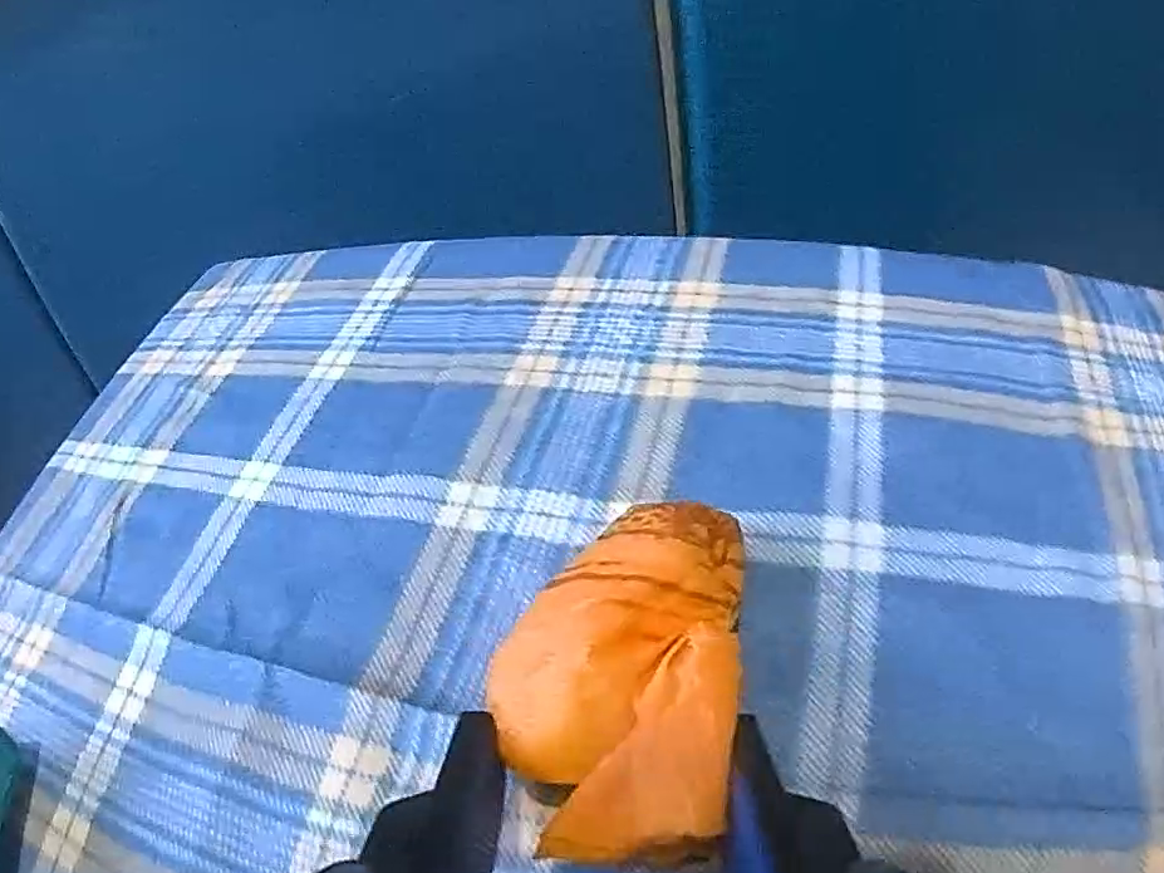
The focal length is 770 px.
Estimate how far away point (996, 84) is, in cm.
36.6
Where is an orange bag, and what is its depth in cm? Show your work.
Pixel: (618, 675)
Edges: (489, 677), (737, 686)
Apparent size = √((737 − 489)² + (686 − 677)²) = 248 px
True size ≈ 3.8 cm
Depth = focal length × true size / apparent size = 770 × 3.8 / 248 = 11.8 cm
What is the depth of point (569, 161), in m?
0.375
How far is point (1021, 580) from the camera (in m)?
0.142
